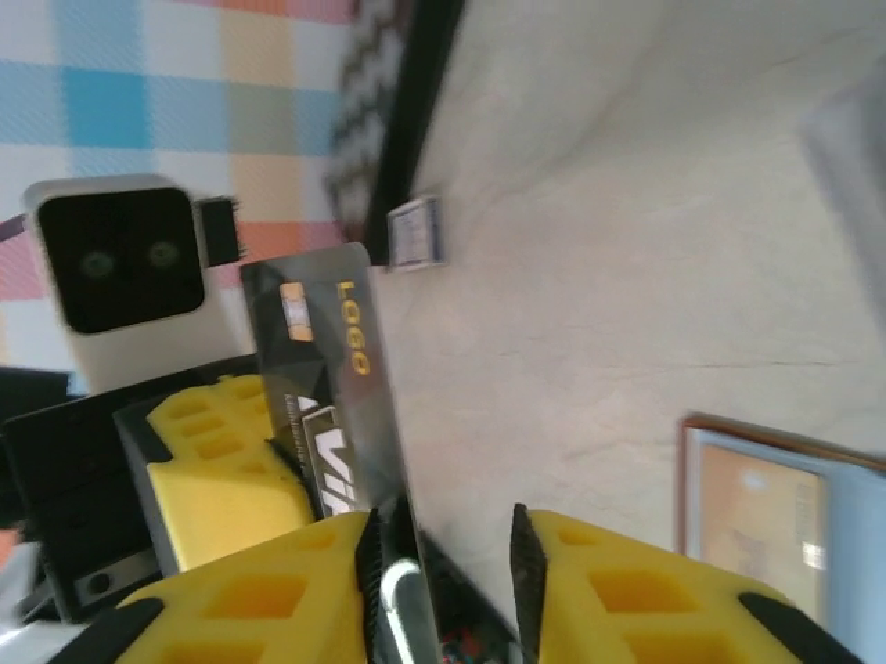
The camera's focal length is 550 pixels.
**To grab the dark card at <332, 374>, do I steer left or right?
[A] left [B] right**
[A] left

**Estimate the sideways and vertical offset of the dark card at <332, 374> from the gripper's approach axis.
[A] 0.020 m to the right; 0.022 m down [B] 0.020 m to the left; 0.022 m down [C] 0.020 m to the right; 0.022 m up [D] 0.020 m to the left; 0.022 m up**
[D] 0.020 m to the left; 0.022 m up

